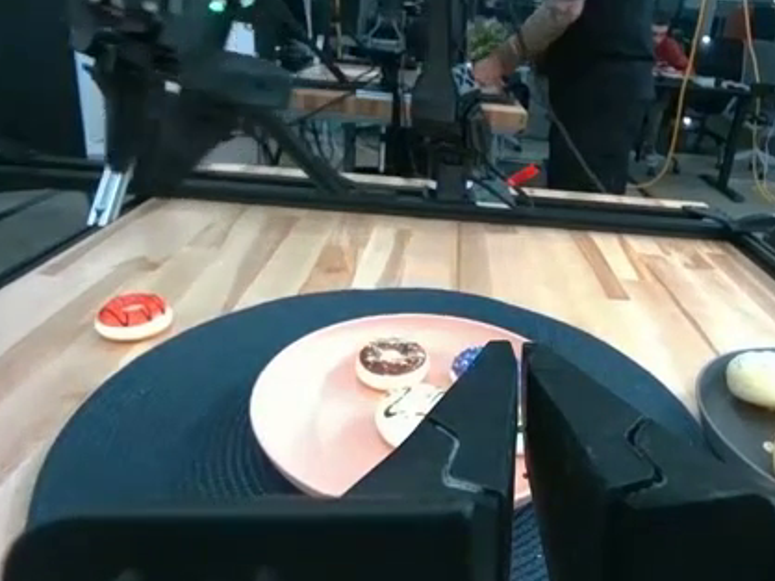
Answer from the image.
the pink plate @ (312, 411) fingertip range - 28.6 cm
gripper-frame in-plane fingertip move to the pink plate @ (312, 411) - 10.9 cm left, 15.0 cm down
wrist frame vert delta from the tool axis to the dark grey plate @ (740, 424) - 16.9 cm down
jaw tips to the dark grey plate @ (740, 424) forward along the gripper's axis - 23.2 cm
